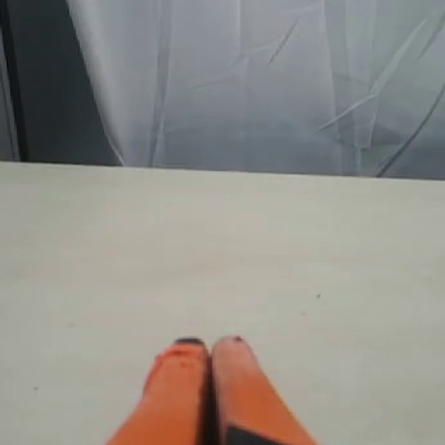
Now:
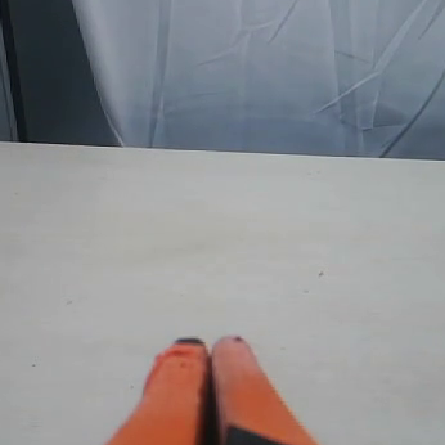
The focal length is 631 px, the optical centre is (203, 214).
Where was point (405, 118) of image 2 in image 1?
[403, 138]
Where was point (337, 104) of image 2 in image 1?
[335, 124]
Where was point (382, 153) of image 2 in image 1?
[380, 172]
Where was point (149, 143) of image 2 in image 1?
[150, 163]
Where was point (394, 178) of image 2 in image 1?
[391, 198]
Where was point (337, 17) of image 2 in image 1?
[334, 39]
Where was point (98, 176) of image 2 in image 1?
[98, 197]
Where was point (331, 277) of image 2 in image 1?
[328, 298]
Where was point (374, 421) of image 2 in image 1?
[371, 443]
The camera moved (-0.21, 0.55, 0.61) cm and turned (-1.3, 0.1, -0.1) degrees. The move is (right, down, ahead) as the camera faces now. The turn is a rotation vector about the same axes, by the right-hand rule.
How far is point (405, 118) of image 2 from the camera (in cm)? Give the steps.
Same point in image 1: (403, 138)
Lens distortion: small
With the camera's turn undone = (403, 138) rotated by (1.3, -0.1, 0.1) degrees = (403, 124)
Shift in y = 124 - 118 = 6 px, too small to triangulate
Depth ~ 73.5 cm
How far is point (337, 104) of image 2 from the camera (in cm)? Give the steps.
Same point in image 1: (335, 124)
Lens distortion: small
With the camera's turn undone = (335, 124) rotated by (1.3, -0.1, 0.1) degrees = (334, 110)
Shift in y = 110 - 104 = 6 px, too small to triangulate
Depth ~ 73.4 cm
